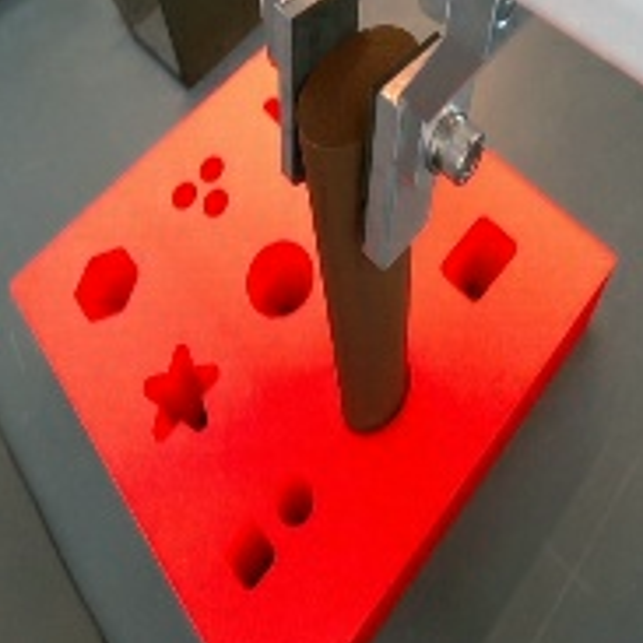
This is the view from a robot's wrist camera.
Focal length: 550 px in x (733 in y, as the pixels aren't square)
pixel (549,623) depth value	25.3 cm.
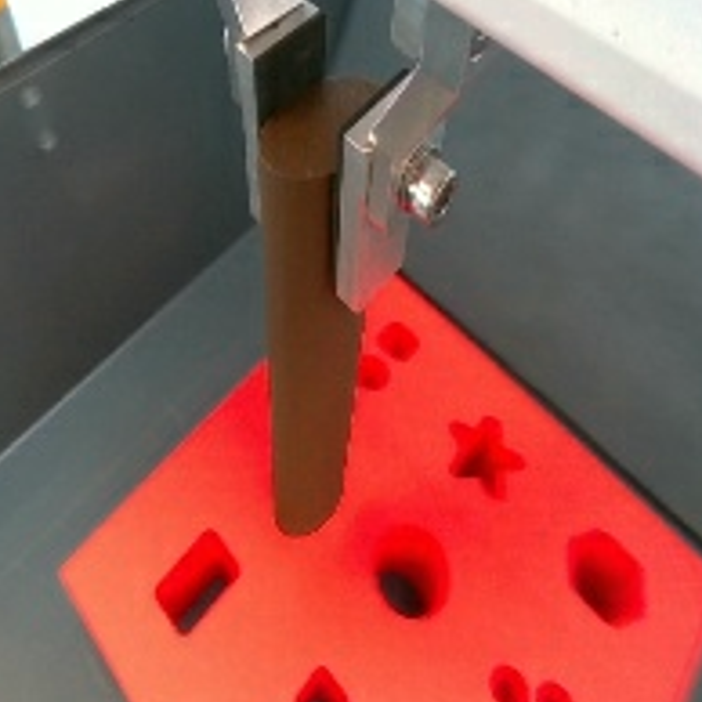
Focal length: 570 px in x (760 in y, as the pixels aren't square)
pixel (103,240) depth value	33.9 cm.
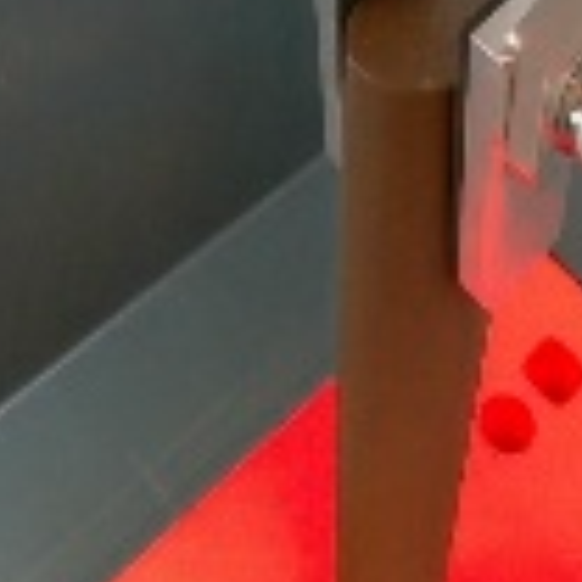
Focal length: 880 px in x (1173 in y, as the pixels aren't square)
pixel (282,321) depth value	35.9 cm.
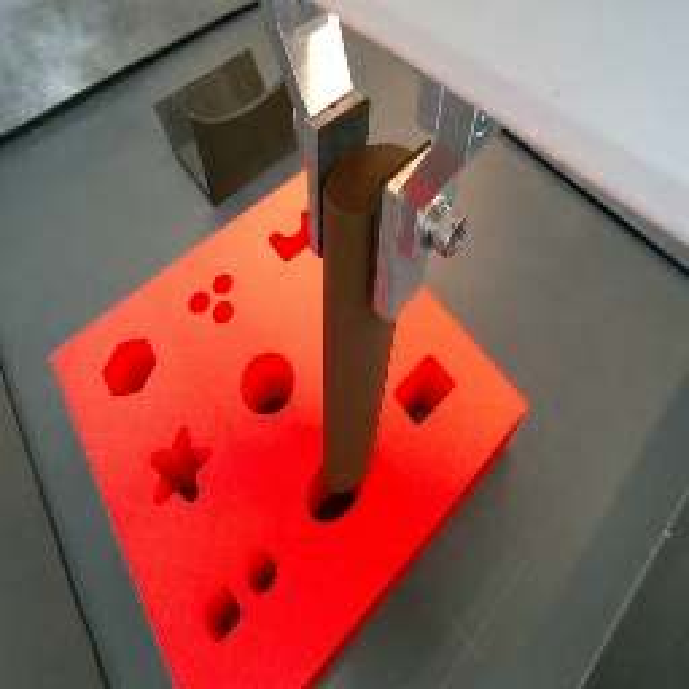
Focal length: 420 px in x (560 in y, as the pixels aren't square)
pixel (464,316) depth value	35.3 cm.
